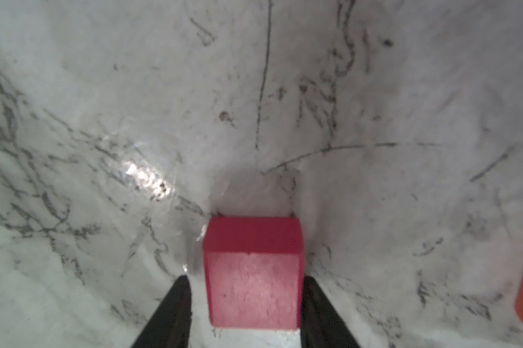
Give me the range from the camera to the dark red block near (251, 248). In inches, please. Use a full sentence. Seen from the camera, the dark red block near (251, 248) lies at a depth of 3.1 in.
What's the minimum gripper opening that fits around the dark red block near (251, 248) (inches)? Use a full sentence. The breadth of the dark red block near (251, 248) is about 1.1 in.
